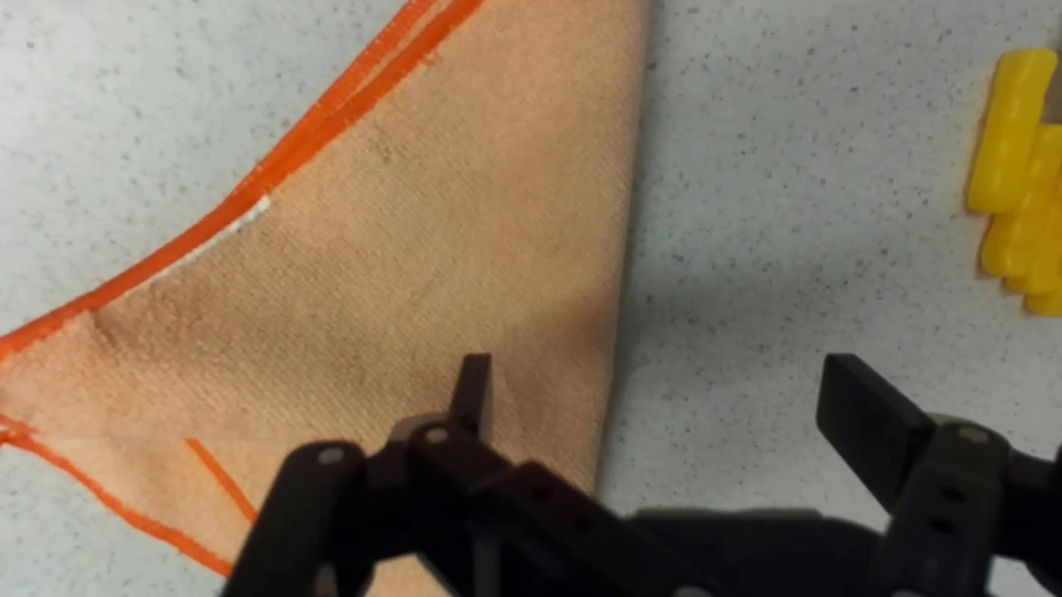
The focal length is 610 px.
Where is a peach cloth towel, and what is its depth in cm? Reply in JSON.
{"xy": [498, 206], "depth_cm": 19.4}
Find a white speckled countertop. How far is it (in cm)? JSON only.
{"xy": [747, 167], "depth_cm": 20.2}
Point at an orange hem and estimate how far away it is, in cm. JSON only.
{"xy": [240, 196], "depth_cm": 18.4}
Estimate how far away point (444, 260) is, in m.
0.198
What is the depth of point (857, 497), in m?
0.259
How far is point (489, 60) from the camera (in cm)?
17.9
